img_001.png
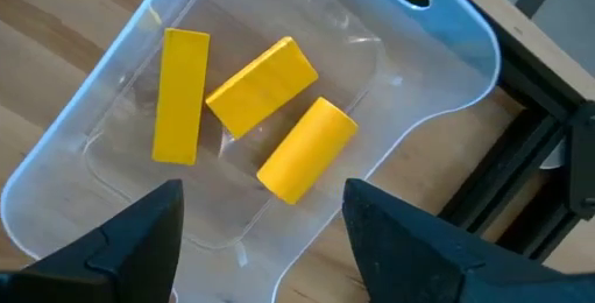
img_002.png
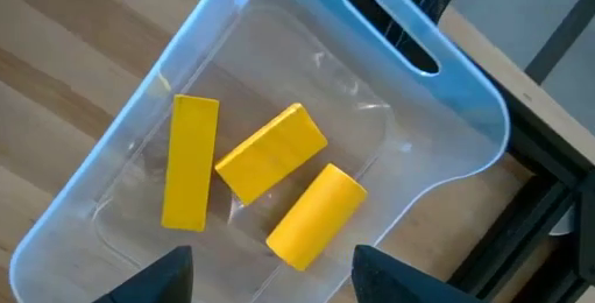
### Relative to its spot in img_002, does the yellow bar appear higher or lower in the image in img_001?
higher

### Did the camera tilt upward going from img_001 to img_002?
yes

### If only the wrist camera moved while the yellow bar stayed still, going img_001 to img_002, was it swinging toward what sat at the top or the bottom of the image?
the top

